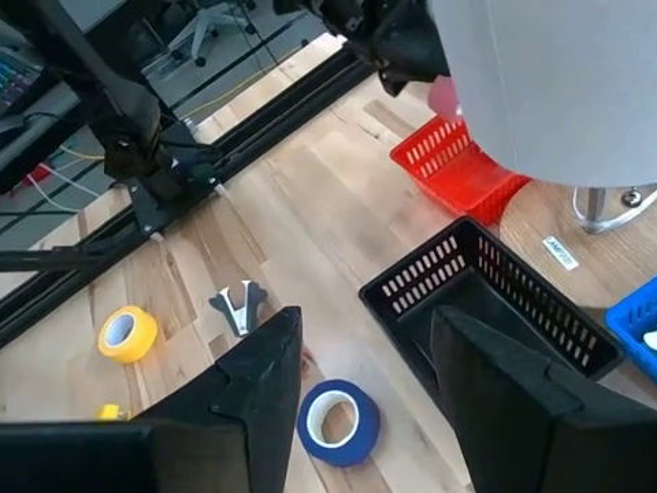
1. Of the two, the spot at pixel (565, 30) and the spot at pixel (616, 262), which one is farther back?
spot at pixel (616, 262)
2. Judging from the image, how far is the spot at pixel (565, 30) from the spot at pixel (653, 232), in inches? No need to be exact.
9
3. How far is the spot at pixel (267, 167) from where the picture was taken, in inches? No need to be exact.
23
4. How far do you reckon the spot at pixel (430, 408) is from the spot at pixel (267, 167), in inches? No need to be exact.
15
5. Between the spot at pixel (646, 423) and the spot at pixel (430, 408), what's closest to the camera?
spot at pixel (646, 423)
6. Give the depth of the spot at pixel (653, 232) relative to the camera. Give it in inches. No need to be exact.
12
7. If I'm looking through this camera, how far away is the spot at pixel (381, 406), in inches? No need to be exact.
14
